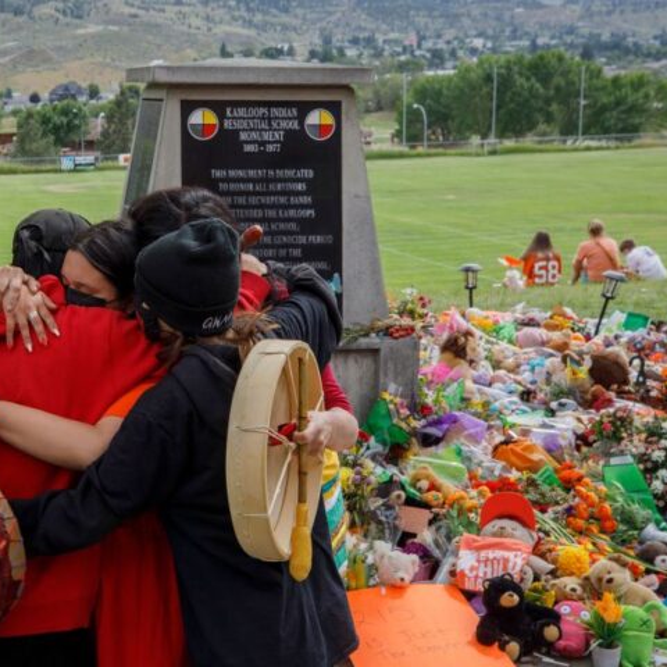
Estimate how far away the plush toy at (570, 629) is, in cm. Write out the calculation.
Edges: (573, 600), (572, 658)
True size ≈ 24.5 cm
Size in pixels = √((573 - 572)² + (658 - 600)²) = 58 px
Focal length ≈ 1140 px
Distance = focal length × true size / size in pixels = 1140 × 24.5 / 58 = 481.6 cm
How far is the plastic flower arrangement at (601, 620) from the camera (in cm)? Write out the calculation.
Edges: (605, 592), (605, 648)
True size ≈ 22.9 cm
Size in pixels = 648 - 592 = 56 px
Distance = focal length × true size / size in pixels = 1140 × 22.9 / 56 = 466.2 cm
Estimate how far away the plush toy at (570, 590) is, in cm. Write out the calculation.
Edges: (549, 587), (584, 588)
True size ≈ 15.5 cm
Size in pixels = √((584 - 549)² + (588 - 587)²) = 35 px
Distance = focal length × true size / size in pixels = 1140 × 15.5 / 35 = 504.9 cm
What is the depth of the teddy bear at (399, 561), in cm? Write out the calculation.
Edges: (374, 563), (421, 563)
True size ≈ 20.5 cm
Size in pixels = 421 - 374 = 47 px
Distance = focal length × true size / size in pixels = 1140 × 20.5 / 47 = 497.2 cm
